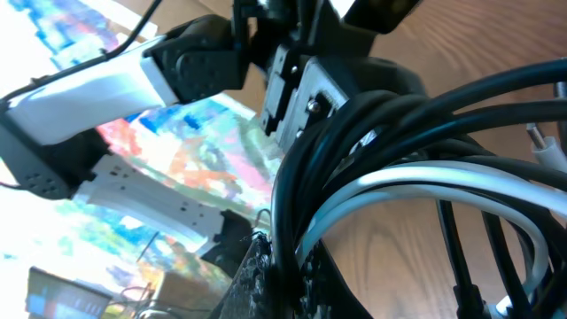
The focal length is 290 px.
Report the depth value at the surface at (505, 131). Approx. 30.1 centimetres.
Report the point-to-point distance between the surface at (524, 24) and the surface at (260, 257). Approx. 44.1 centimetres.
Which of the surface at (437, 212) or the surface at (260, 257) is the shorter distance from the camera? The surface at (260, 257).
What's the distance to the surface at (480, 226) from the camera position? Approx. 27.9 centimetres.
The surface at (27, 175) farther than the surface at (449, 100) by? Approx. 23.6 centimetres.
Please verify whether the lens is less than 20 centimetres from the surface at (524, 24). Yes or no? No.
